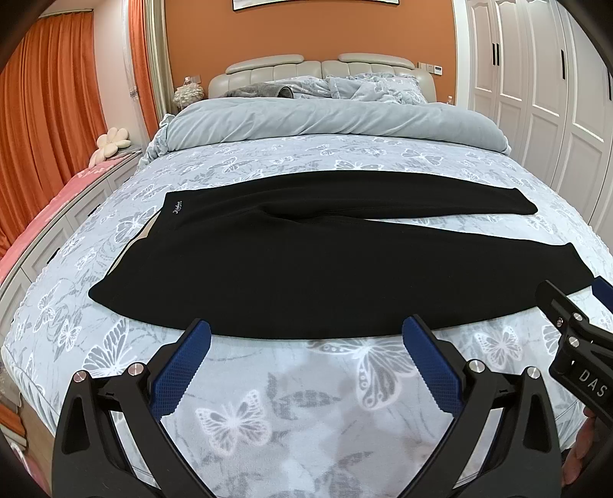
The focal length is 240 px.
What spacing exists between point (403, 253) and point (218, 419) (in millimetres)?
294

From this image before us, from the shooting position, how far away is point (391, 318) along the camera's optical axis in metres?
0.234

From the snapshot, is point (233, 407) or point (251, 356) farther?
point (251, 356)

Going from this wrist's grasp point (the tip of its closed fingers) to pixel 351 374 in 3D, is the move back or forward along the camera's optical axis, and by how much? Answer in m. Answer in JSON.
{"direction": "forward", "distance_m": 0.068}

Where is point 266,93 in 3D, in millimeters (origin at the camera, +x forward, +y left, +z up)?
(1103, 214, 872)

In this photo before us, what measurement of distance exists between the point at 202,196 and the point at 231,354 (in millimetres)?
370

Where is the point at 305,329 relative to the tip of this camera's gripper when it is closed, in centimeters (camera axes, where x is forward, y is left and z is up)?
(10.5, -0.1, -4.8)

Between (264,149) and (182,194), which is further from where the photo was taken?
(264,149)

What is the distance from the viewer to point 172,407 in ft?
0.215

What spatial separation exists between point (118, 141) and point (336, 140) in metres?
2.003

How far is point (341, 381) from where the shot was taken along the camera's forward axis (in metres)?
0.193

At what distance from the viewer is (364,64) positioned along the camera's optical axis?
135.3 cm

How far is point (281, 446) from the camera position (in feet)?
0.483

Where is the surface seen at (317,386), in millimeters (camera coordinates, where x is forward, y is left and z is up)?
(191, -12, -126)

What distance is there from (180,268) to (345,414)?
0.285 metres

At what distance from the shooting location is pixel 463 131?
0.740m

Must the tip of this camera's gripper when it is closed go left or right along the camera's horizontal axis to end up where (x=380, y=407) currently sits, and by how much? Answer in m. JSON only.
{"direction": "right", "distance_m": 0.067}

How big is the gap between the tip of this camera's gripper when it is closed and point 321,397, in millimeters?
112

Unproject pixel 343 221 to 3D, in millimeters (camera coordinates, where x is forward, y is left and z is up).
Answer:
(362, -59, 43)

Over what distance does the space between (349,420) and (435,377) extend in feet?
0.431

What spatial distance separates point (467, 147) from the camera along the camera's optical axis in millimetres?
763

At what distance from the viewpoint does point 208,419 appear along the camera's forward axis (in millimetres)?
164

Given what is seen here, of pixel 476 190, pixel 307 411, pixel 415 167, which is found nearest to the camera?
pixel 307 411

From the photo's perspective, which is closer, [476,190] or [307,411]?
[307,411]

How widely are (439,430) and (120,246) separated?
0.590 m

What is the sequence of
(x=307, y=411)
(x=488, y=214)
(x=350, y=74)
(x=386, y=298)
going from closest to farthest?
(x=307, y=411) → (x=386, y=298) → (x=488, y=214) → (x=350, y=74)

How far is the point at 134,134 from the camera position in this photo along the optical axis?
4.976 ft
